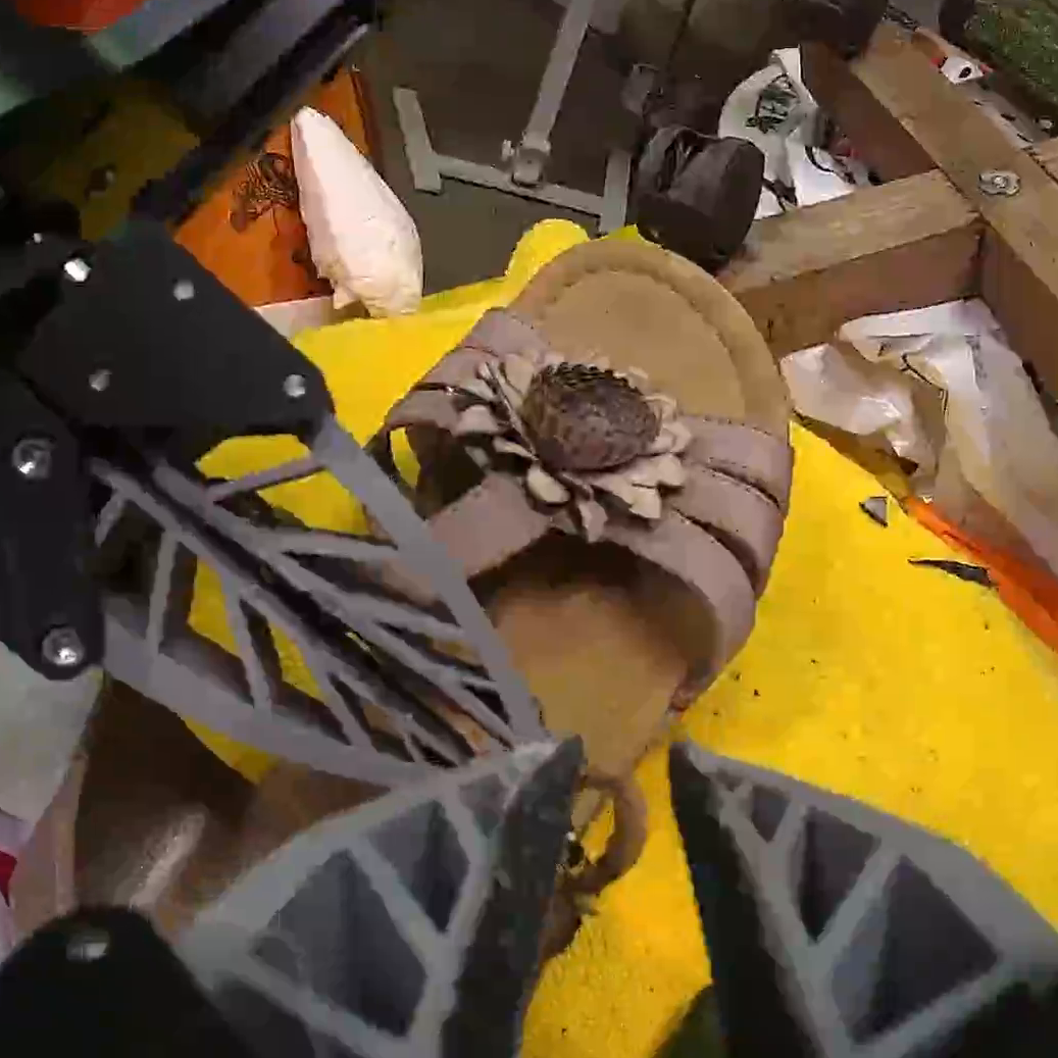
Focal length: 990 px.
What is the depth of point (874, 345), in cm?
37.8
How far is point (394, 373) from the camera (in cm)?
30.9
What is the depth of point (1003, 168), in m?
0.39
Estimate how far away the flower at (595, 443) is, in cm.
22.3
